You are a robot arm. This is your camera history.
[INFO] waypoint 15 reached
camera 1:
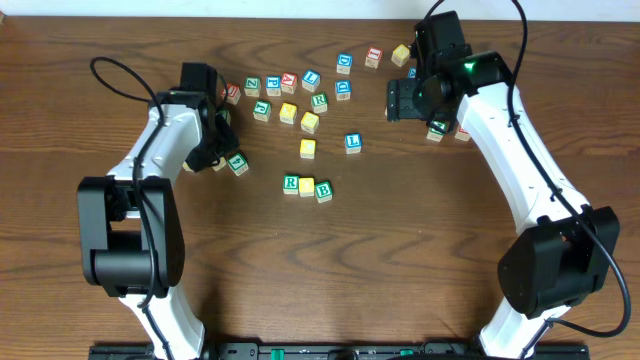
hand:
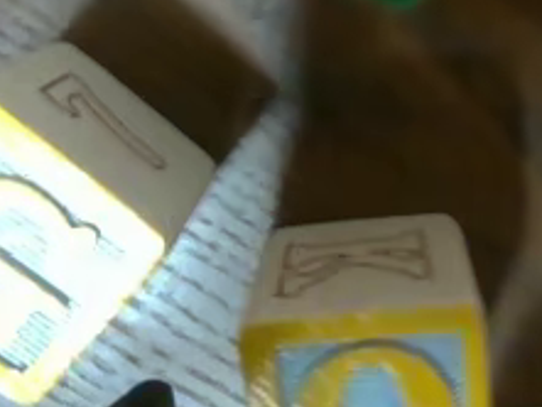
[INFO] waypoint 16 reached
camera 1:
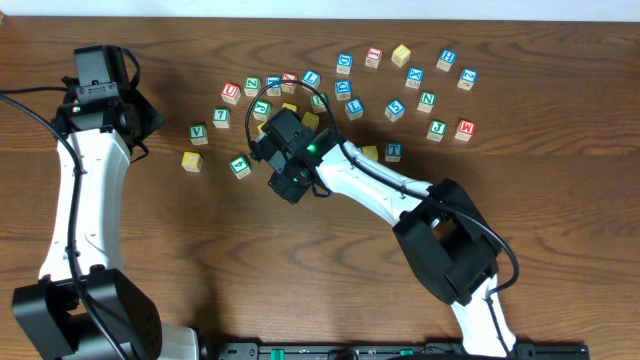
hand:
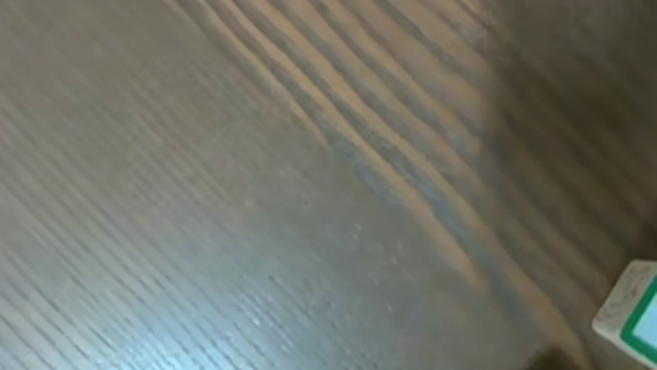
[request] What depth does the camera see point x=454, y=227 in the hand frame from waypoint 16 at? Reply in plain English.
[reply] Around 26.5 cm.
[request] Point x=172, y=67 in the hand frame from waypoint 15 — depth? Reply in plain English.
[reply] About 11.8 cm.
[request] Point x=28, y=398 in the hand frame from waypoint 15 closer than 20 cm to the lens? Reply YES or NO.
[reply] YES
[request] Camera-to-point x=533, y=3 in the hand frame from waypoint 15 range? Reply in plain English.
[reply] Approximately 10.9 cm.
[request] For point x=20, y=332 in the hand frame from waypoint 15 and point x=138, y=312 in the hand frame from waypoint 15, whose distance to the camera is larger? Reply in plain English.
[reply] Point x=138, y=312 in the hand frame from waypoint 15 is the more distant one.
